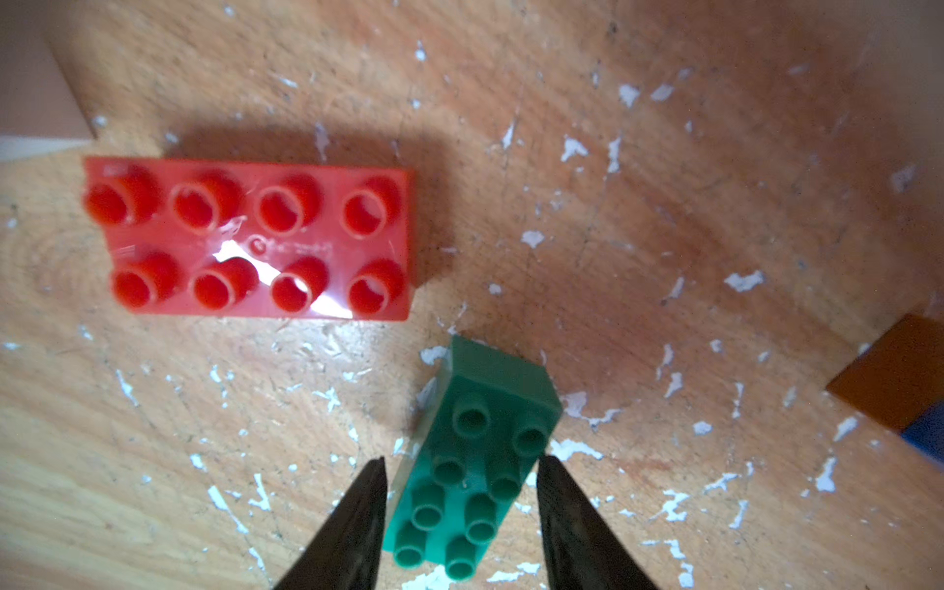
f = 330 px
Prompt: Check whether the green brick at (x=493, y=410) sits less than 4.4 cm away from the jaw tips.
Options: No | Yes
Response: Yes

